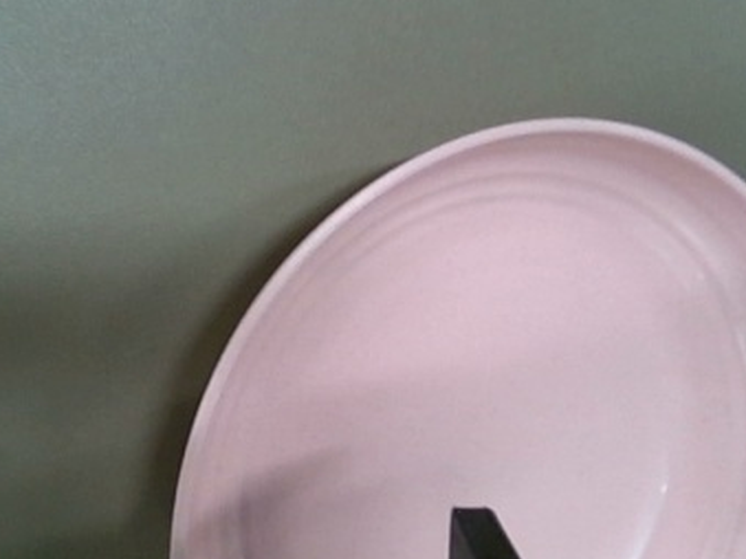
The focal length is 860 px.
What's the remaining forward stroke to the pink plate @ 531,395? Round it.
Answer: 7 cm ahead.
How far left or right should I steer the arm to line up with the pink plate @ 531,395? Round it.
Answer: 9 cm to the right to line up with the pink plate @ 531,395.
